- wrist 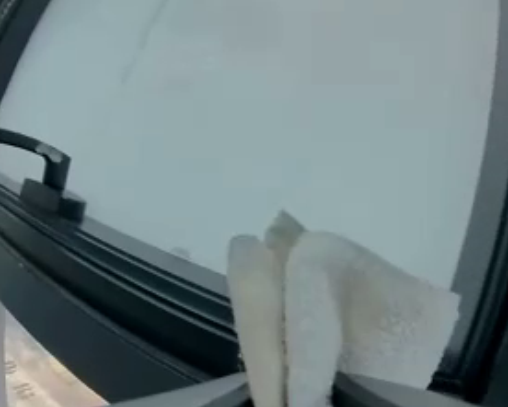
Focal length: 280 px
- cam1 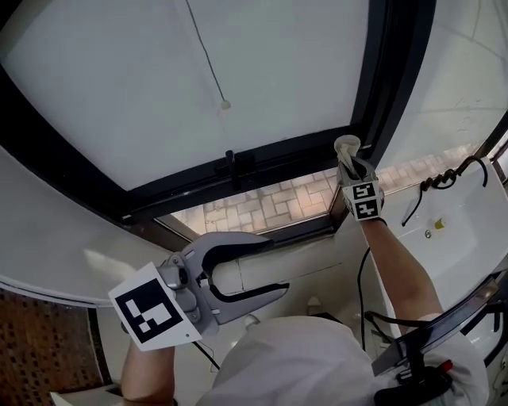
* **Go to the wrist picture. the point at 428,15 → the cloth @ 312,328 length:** 26.6 centimeters
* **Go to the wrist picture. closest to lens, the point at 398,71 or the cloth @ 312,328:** the cloth @ 312,328
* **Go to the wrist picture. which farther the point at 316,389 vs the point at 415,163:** the point at 415,163
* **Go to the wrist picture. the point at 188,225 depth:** 24.0 centimeters
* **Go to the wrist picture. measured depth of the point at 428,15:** 19.2 centimeters
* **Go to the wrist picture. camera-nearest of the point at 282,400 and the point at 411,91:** the point at 282,400
